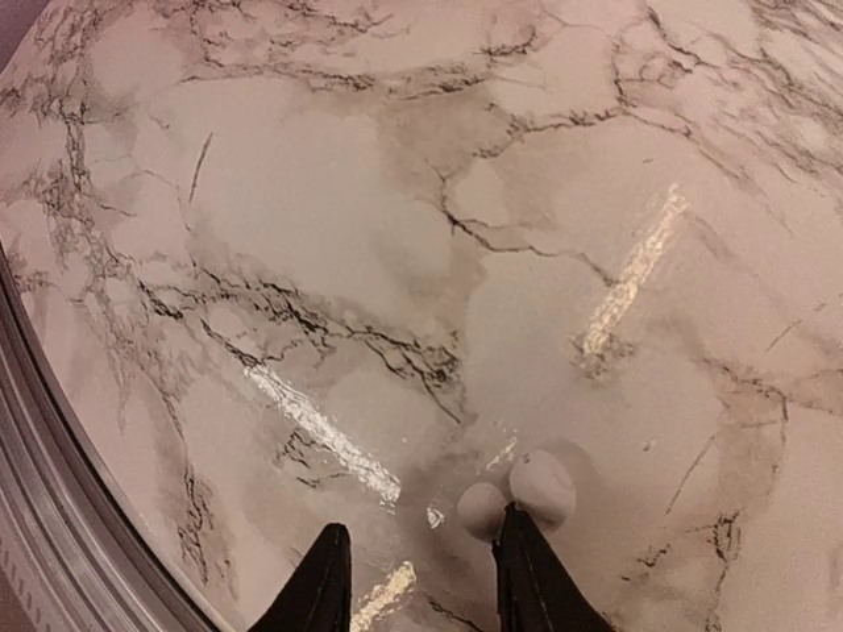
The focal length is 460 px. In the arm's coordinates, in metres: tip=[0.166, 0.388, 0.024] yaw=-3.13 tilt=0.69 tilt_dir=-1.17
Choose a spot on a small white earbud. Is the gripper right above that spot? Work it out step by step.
Small white earbud: pixel (540, 485)
Where the gripper would land: (435, 522)
Offset right in the picture ≈ 0.027 m
Offset up in the picture ≈ 0.011 m
Picture right, in the arm's axes = (cos(yaw), sin(yaw)) = (cos(-3.13), sin(-3.13)) = (-1.000, -0.012)
Picture up, in the arm's axes = (-sin(yaw), cos(yaw)) = (0.012, -1.000)
Move = offset right × picture right + offset up × picture up = 0.027 × (-1.000, -0.012) + 0.011 × (0.012, -1.000) = (-0.027, -0.011) m
New position = tip + move = (0.166, 0.388) + (-0.027, -0.011) = (0.139, 0.377) m
Distance to move = √((-0.027)² + (-0.011)²) = 0.029 m
Lined up (within 0.02 m)? 0.029 ≥ 0.02, so no
